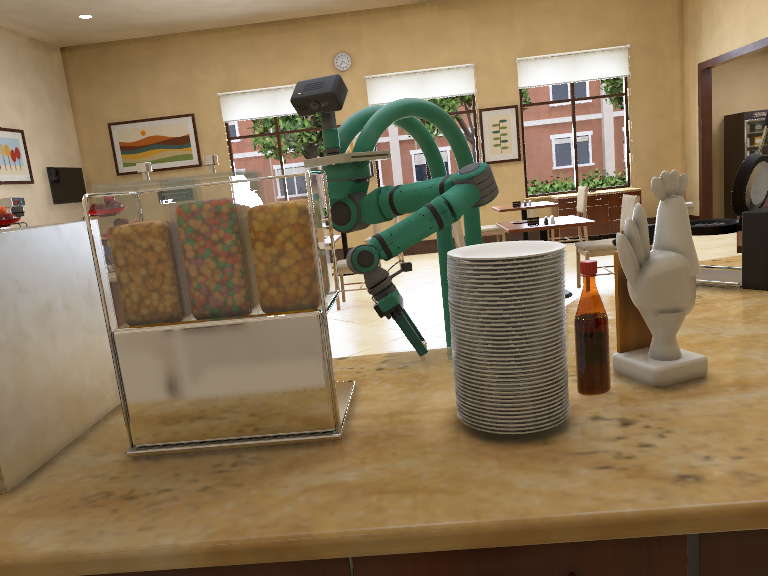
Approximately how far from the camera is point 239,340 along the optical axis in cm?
111.7

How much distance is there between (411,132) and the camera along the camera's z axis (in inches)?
84.23

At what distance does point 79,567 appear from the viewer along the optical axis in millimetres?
854

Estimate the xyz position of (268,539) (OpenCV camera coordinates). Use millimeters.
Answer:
(-161, 352, 843)

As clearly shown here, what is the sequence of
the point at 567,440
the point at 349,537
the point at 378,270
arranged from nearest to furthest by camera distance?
1. the point at 349,537
2. the point at 567,440
3. the point at 378,270

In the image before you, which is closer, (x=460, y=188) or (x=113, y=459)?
(x=113, y=459)

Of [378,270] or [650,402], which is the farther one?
[378,270]

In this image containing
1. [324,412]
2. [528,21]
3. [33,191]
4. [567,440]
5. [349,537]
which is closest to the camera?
[349,537]

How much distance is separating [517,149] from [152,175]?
6.056m

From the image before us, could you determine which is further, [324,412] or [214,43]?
[214,43]

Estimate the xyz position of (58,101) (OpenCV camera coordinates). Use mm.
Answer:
(-5180, -2968, 9595)

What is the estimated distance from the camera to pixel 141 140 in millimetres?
9979

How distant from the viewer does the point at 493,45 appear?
31.130 ft

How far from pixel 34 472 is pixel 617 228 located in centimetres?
942.2

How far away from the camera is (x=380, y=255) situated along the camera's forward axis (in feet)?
4.960

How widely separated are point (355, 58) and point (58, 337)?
9169 millimetres

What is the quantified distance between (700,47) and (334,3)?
5.429 metres

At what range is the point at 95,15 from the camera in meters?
8.344

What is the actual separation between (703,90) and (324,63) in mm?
5759

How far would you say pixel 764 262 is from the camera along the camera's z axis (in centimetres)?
188.1

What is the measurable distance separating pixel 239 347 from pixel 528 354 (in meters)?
0.526

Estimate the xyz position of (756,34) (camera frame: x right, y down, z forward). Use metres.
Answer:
(4.595, -3.127, 7.438)

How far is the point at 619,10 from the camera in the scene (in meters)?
9.316
